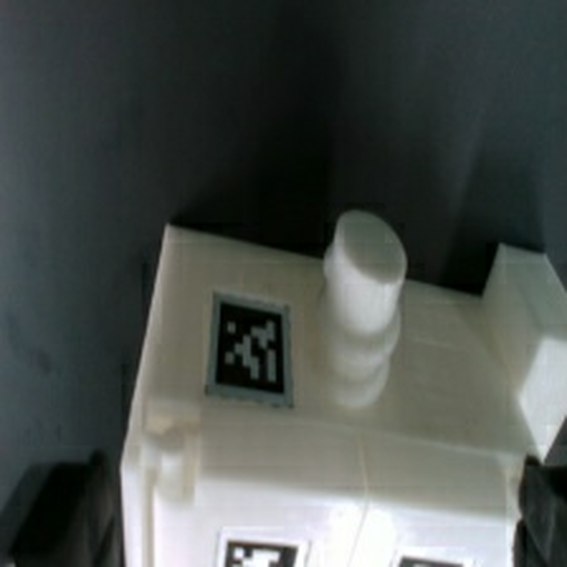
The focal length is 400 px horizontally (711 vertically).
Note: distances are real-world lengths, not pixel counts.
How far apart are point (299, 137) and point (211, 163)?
0.097ft

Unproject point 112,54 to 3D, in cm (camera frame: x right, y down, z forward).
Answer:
(-5.2, -3.7, 11.9)

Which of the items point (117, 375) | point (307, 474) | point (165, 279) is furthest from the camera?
point (117, 375)

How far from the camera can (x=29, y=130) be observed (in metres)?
0.125

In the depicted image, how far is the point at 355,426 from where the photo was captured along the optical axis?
113 millimetres

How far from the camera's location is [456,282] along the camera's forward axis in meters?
0.156

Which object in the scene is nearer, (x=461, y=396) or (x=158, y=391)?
(x=158, y=391)

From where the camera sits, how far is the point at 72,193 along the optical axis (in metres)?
0.134

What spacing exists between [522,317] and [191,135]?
0.379 ft

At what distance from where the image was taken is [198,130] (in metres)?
0.128

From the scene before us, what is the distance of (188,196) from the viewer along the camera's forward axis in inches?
5.36

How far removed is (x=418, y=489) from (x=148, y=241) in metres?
0.099

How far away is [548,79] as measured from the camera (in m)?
0.129

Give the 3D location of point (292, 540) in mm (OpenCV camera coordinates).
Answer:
(1, 40, 109)

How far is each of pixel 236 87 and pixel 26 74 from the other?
0.062 metres

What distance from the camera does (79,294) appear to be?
0.486ft

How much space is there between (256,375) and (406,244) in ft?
0.218

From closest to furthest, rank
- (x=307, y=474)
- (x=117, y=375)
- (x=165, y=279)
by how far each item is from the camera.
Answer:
(x=307, y=474), (x=165, y=279), (x=117, y=375)

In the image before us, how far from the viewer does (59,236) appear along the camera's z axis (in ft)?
0.457

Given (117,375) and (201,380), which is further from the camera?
(117,375)

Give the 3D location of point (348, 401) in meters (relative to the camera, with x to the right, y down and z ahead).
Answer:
(0.017, 0.020, 0.115)

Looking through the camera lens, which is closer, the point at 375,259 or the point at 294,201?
the point at 375,259

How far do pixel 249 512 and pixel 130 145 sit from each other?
75 mm
